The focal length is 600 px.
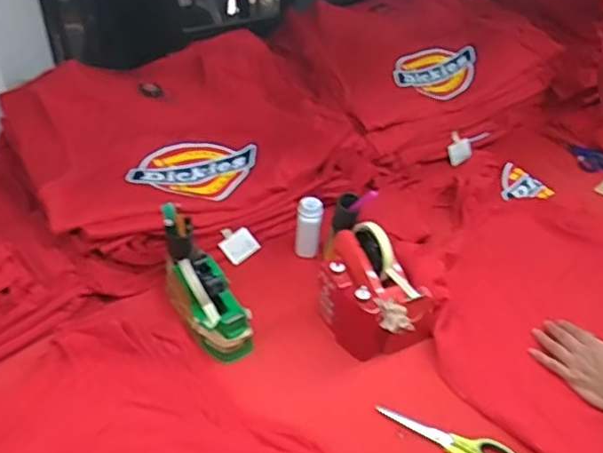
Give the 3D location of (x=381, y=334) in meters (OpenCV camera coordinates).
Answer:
(0.109, 0.146, 0.819)

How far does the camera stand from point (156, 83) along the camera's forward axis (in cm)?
110.0

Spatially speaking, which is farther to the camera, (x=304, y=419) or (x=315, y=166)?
(x=315, y=166)

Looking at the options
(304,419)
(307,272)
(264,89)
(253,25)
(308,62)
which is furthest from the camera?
(253,25)

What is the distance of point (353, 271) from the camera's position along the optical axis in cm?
87.6

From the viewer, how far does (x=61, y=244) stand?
2.916 feet

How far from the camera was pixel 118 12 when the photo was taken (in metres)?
1.566

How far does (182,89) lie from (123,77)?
0.358 feet

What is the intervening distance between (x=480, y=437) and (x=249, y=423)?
0.290 m

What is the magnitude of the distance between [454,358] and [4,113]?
2.680ft

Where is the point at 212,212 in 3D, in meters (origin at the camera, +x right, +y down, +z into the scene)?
(-0.140, -0.022, 0.957)

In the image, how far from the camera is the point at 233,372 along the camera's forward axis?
31.92 inches

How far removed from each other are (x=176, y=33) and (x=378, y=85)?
0.650m

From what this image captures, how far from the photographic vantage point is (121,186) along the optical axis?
3.031 feet

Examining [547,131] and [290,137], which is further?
[547,131]

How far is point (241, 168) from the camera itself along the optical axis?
1.022 metres

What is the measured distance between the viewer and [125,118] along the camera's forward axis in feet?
3.475

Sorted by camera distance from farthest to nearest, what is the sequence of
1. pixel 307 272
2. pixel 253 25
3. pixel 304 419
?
1. pixel 253 25
2. pixel 307 272
3. pixel 304 419

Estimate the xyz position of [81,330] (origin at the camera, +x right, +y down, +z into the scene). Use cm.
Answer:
(-28.7, 13.6, 79.1)

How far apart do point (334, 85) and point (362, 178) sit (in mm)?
182

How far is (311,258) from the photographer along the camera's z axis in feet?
3.196

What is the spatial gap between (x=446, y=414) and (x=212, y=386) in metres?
0.306
